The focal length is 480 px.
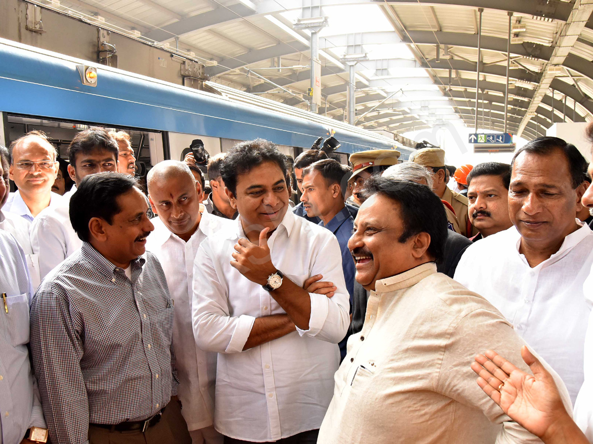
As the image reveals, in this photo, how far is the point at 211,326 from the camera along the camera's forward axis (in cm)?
197

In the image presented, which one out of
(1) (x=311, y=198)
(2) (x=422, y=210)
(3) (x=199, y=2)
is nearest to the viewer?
(2) (x=422, y=210)

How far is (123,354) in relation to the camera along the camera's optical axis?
74.8 inches

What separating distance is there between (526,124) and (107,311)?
27506 mm

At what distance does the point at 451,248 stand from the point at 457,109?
27806 millimetres

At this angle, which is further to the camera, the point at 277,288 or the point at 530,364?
the point at 277,288

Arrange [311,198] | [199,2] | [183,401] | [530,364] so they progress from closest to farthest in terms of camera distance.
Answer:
1. [530,364]
2. [183,401]
3. [311,198]
4. [199,2]

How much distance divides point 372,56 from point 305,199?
621 inches

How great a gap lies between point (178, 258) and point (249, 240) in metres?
0.52

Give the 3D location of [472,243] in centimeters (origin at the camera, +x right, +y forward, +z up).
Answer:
(89, 242, -11)

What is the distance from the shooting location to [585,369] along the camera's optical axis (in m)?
1.33

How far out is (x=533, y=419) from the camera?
1.14m

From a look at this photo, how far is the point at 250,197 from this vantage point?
212cm

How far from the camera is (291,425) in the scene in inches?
77.1

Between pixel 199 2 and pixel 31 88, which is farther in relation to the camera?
pixel 199 2

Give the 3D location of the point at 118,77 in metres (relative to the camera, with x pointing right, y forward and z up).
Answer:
(-1.68, 4.55, 1.37)

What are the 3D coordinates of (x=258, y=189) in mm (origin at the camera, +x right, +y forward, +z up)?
(-169, 2115, 145)

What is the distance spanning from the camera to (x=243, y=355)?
6.66 ft

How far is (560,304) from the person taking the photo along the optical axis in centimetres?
182

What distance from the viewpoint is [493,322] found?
1.29 m

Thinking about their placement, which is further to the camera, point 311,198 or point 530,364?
point 311,198

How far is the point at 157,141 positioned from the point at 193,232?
2.56m

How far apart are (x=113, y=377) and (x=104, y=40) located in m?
4.08
